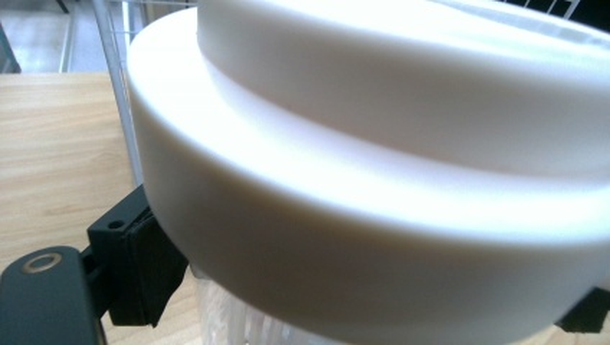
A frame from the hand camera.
Operator: At what distance from the camera does the point at <121, 183> appear?
Robot: approx. 25.1cm
Operator: What's the camera's distance to the point at <46, 237>?
Robot: approx. 20.3cm
Operator: 300cm — is the point at <58, 61> closer than that to the camera? (Y/N)
Robot: Y
Operator: What is the depth value of the point at <49, 191>?
Robot: approx. 23.3cm
Operator: Quick one: the point at <107, 178> or the point at <61, 99>, which is farther out from the camera?
Robot: the point at <61, 99>
Operator: So how far away from us is the point at <115, 138> in this picture?
Robot: approx. 29.5cm
